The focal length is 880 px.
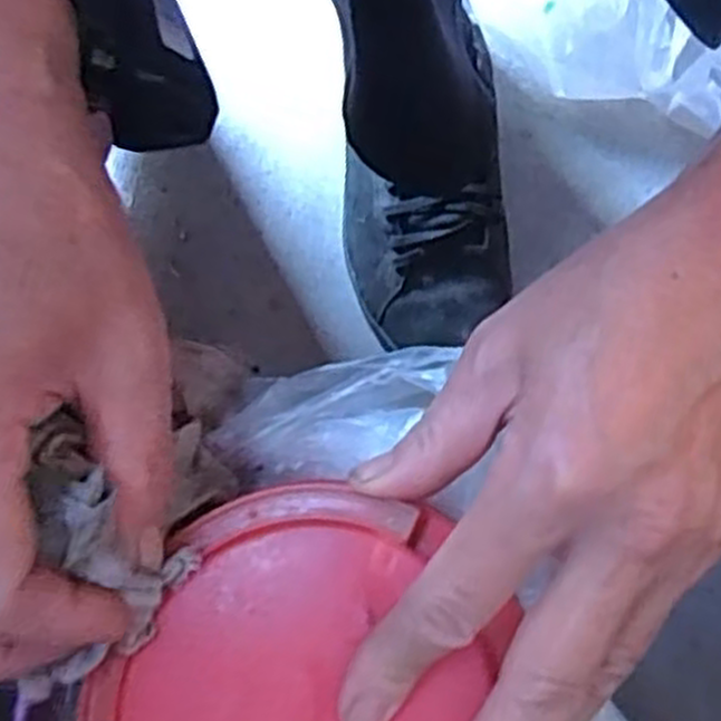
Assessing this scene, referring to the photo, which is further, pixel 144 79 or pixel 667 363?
pixel 144 79

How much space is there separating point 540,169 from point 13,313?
418 millimetres

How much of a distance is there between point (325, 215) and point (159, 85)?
0.286 meters

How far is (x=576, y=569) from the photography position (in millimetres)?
205

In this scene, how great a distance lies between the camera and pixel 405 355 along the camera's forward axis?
272mm

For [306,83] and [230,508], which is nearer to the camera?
[230,508]

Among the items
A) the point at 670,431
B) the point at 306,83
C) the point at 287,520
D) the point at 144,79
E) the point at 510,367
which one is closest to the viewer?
the point at 670,431

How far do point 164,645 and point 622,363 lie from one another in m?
0.140

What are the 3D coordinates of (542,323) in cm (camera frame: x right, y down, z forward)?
(4.7, -1.0, 21.9)

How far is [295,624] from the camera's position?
24.3 cm

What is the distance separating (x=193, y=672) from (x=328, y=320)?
1.100 ft

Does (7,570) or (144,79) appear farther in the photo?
(144,79)

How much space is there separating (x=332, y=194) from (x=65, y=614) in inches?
15.75

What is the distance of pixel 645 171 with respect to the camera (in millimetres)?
552

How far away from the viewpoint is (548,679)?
0.205 m

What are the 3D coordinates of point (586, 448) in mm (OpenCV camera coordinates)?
(51, 20, 195)

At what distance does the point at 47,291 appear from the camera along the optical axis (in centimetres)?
21.2

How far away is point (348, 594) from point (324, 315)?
1.090ft

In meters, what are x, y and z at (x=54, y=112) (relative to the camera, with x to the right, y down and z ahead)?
(-0.076, -0.064, 0.237)

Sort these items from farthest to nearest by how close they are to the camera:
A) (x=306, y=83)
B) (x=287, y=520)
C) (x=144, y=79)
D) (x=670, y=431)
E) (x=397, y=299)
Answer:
(x=306, y=83)
(x=397, y=299)
(x=144, y=79)
(x=287, y=520)
(x=670, y=431)

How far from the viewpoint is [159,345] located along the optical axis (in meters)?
0.237

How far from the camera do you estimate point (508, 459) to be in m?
0.205

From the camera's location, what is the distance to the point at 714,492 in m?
0.202
